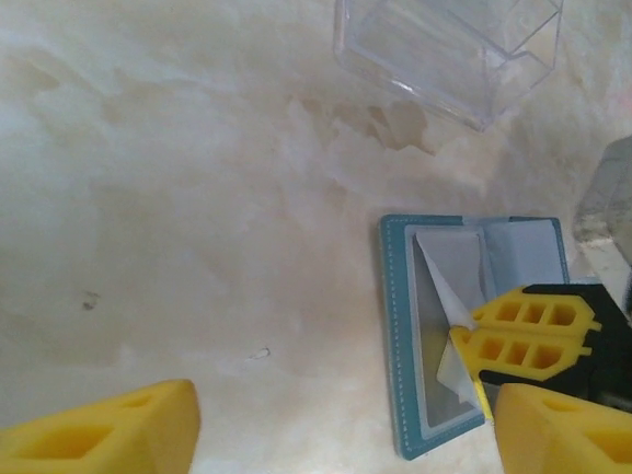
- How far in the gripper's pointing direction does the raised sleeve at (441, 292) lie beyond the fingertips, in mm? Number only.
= 99
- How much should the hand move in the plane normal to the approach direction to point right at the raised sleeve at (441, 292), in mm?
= right 44 and down 34
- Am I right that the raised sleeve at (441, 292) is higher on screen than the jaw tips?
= yes
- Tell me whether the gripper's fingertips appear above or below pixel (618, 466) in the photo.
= above
